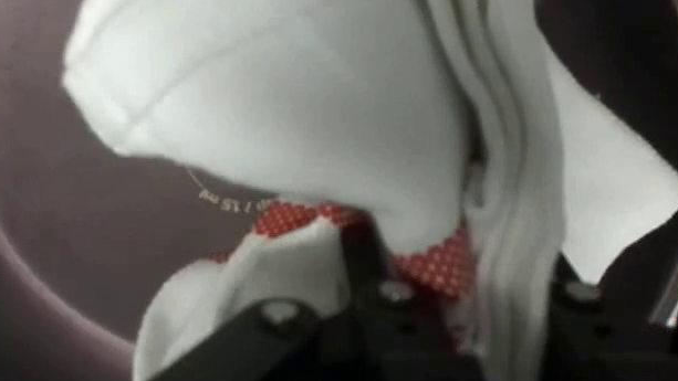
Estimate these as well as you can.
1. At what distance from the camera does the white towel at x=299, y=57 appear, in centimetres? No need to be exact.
14 cm
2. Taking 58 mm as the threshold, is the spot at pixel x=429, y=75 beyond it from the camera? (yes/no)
yes
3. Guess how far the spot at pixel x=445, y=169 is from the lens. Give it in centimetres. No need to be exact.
14 cm
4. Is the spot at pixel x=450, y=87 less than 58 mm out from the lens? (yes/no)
no
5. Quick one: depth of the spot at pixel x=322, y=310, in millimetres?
142 mm
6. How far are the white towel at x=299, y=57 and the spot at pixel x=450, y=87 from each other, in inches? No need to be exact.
1 in
